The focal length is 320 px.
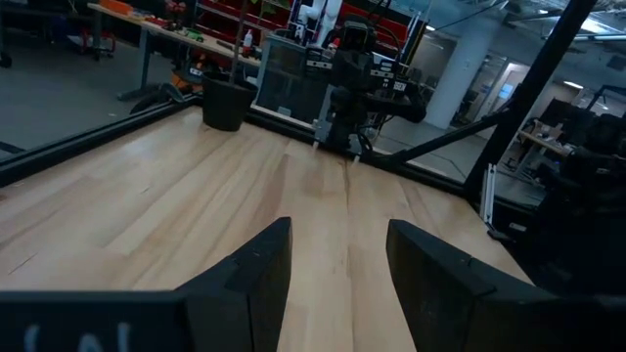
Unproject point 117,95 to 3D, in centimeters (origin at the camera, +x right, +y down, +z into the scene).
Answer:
(-189.4, -80.3, 301.6)

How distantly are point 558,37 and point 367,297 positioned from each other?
67.5cm

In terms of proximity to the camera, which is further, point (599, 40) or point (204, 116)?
point (599, 40)

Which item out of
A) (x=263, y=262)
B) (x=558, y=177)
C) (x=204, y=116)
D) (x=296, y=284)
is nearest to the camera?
(x=263, y=262)

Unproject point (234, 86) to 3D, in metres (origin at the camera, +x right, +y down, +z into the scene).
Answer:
(-0.167, -0.191, 0.652)

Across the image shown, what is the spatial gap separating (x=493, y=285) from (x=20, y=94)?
10.968 feet

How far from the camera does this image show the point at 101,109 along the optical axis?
2.647 meters

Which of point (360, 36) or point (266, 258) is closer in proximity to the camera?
point (266, 258)

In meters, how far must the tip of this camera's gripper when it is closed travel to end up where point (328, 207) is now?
0.413

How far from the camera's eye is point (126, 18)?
281.0 cm

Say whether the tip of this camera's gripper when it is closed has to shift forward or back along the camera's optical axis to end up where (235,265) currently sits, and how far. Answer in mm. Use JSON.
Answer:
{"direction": "back", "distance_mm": 39}

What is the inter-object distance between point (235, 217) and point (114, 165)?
0.583 feet

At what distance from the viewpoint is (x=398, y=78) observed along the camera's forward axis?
650 millimetres

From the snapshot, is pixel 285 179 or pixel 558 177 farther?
pixel 558 177

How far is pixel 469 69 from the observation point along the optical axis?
4839 mm

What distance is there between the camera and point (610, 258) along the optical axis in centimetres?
65.7

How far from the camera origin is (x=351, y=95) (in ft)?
2.374

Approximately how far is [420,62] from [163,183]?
5.199m

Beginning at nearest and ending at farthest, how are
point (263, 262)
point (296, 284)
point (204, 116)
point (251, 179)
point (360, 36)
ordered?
point (263, 262), point (296, 284), point (251, 179), point (360, 36), point (204, 116)

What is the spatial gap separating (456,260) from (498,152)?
78.0cm

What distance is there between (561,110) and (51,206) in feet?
18.946

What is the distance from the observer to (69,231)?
0.982 feet

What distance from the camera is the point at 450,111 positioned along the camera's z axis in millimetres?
5037

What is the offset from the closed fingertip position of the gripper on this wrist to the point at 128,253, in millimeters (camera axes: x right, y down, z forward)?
(-188, 52, 190)

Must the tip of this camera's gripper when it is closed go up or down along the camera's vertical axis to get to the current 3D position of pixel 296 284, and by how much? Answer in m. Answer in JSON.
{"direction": "down", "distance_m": 0.095}

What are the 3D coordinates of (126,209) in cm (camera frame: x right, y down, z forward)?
(-21.2, 3.5, 35.3)

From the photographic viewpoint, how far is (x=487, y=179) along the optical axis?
0.759 m
